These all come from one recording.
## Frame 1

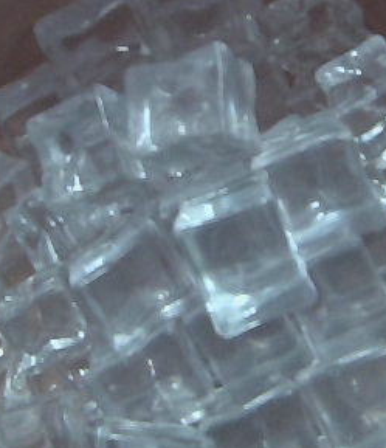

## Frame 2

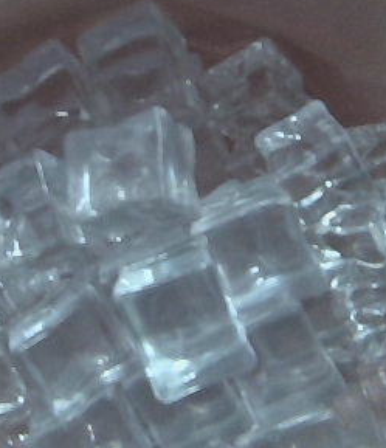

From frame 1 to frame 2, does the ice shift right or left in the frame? Left
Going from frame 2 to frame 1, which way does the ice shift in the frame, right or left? Right
